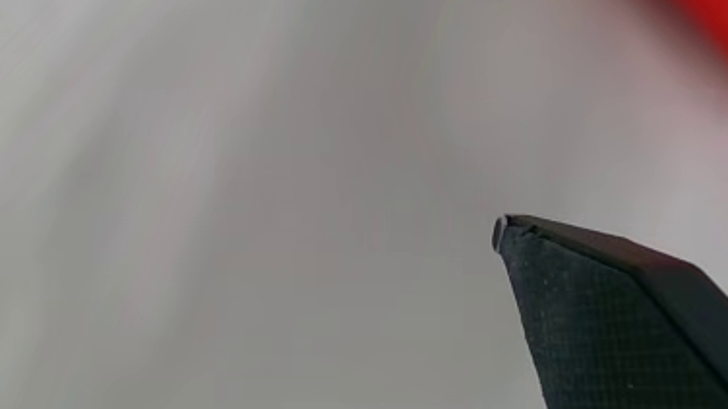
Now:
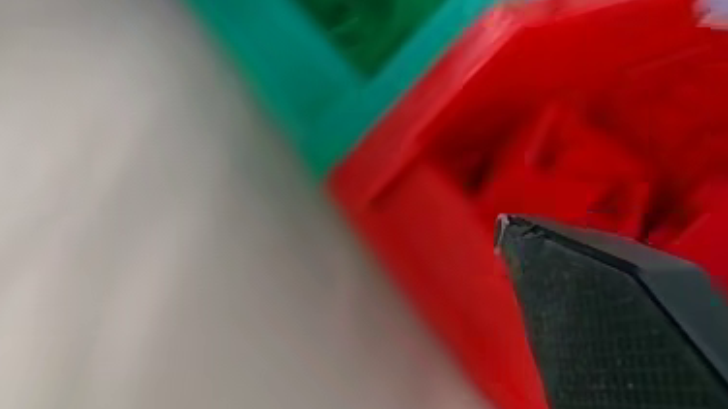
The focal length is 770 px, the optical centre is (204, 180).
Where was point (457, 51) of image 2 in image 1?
out of view
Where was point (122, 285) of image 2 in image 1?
out of view
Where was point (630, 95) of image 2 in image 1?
out of view
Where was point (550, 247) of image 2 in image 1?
on the gripper
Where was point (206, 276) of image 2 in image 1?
out of view
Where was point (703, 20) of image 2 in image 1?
out of view
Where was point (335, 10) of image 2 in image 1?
out of view
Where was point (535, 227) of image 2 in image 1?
on the gripper
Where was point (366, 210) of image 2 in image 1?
out of view
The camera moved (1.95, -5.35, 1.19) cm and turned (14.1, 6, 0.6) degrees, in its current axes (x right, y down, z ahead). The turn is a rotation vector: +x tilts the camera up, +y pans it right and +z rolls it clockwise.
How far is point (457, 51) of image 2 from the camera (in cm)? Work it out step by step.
In image 1: out of view, so can't triangulate
Depth: about 19.7 cm
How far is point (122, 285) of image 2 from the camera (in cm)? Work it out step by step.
In image 1: out of view, so can't triangulate
Depth: about 22.6 cm
